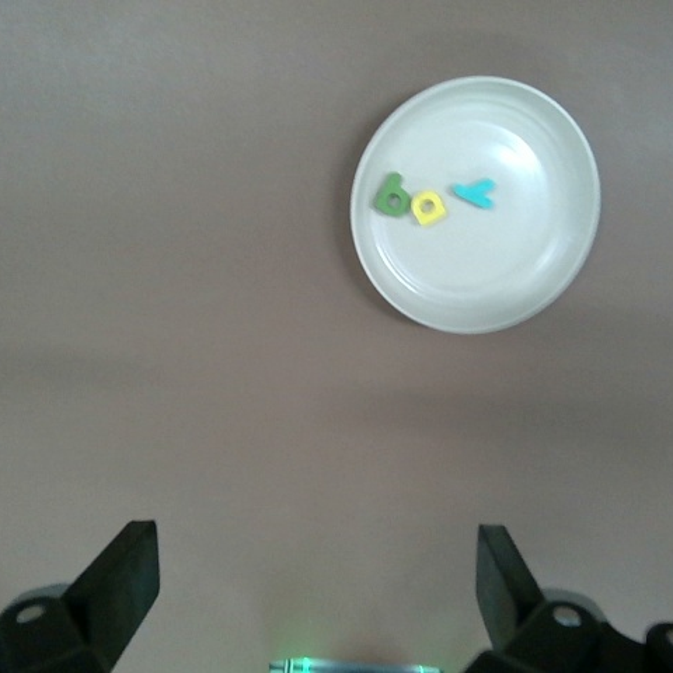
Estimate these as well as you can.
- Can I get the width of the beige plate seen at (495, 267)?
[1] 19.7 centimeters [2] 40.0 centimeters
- [1] 19.7 centimeters
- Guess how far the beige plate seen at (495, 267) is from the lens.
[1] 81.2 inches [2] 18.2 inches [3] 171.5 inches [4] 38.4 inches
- [2] 18.2 inches
